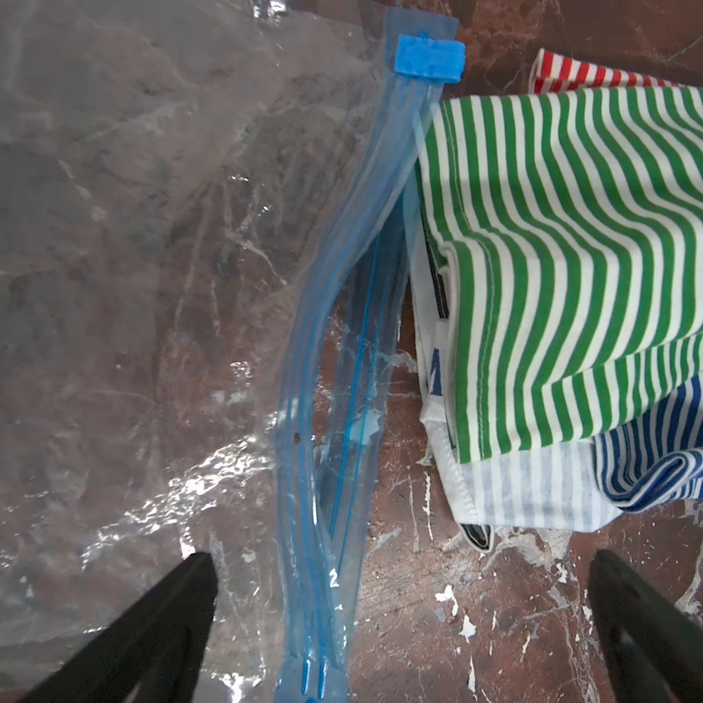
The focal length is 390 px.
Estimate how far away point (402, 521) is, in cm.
20.9
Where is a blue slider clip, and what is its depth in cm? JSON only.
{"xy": [426, 57], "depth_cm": 17.3}
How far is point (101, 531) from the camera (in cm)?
16.7
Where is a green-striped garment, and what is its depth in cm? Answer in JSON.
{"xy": [661, 230], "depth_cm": 15.4}
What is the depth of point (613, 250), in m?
0.15
